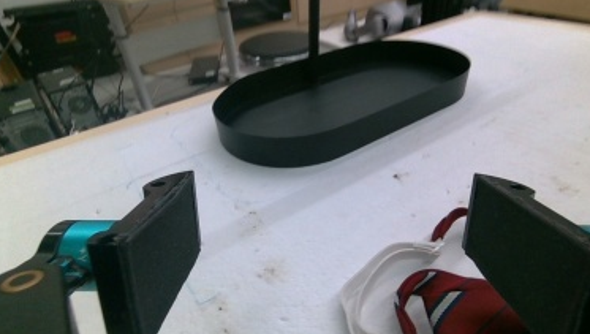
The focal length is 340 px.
distance between the spot at (472, 151) and the spot at (27, 13) (feet): 9.1
the spot at (109, 68) range from camera (feet): 8.2
Euclidean the spot at (114, 195)–the spot at (109, 68) (feet): 8.6
camera depth of the spot at (468, 189) (feet): 0.8
depth to the spot at (472, 151) (feet): 1.0
